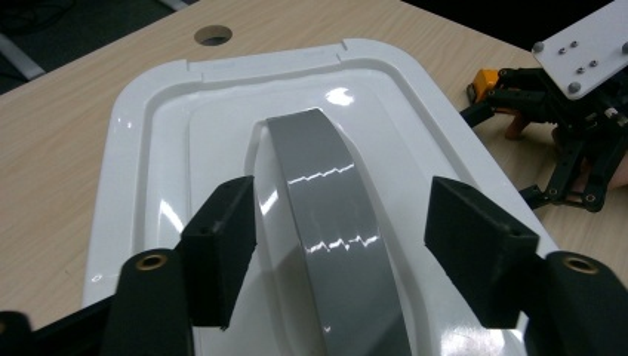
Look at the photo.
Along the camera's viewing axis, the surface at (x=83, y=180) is 29cm out.
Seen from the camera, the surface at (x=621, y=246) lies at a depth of 27cm.
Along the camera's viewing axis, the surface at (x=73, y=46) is 154cm out.
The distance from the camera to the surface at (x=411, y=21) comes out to 46cm.
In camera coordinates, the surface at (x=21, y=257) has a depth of 25cm.
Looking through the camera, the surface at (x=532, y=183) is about 30cm away.
